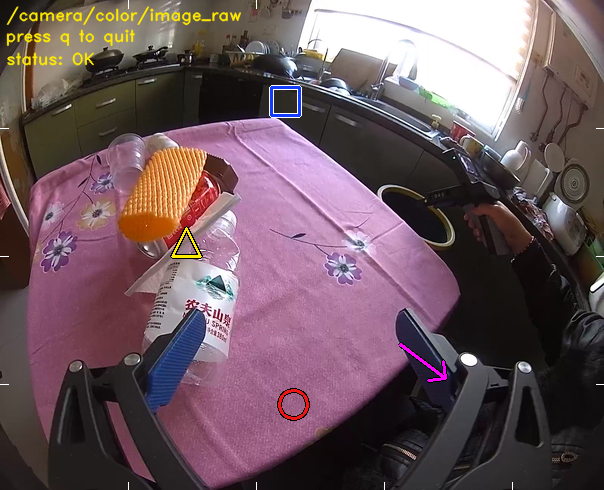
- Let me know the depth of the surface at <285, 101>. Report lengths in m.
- 0.911 m
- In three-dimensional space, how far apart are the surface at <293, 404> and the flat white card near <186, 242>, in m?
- 0.160 m
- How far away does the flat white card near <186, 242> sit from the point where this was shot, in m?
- 0.171 m
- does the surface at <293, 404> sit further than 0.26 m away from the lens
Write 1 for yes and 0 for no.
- 0
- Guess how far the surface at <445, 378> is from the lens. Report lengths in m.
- 0.061 m
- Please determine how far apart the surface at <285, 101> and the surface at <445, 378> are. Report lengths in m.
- 1.118 m
